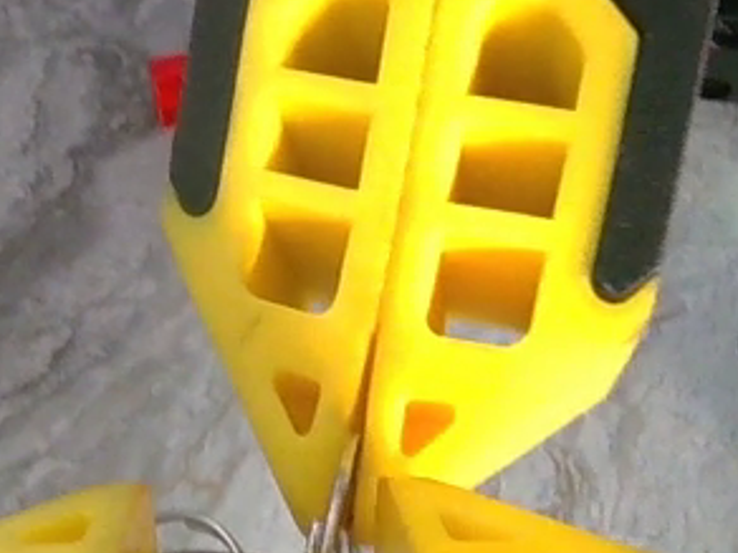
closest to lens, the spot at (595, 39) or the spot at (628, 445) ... the spot at (595, 39)
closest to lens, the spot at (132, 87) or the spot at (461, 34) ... the spot at (461, 34)
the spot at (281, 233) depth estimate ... 4.2 inches
